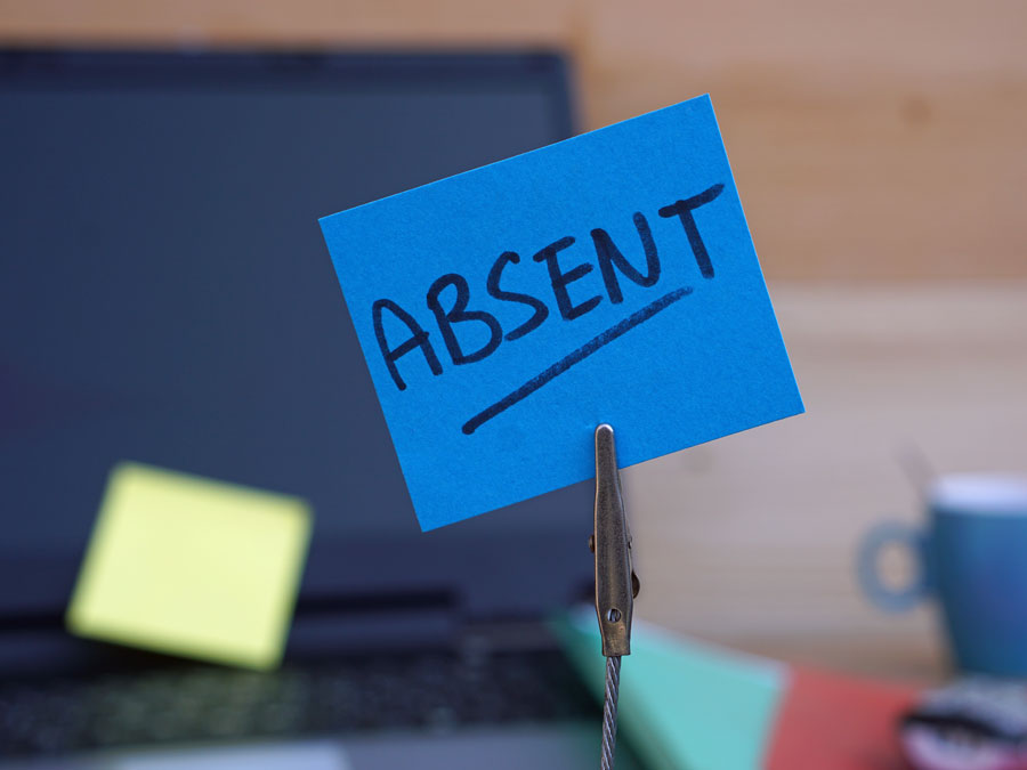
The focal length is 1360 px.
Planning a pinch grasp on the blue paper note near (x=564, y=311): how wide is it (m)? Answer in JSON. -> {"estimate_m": 0.082}
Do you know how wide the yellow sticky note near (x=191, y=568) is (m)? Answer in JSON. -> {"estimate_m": 0.071}
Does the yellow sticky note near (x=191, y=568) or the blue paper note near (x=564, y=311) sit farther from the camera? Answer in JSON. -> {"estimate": "yellow sticky note"}
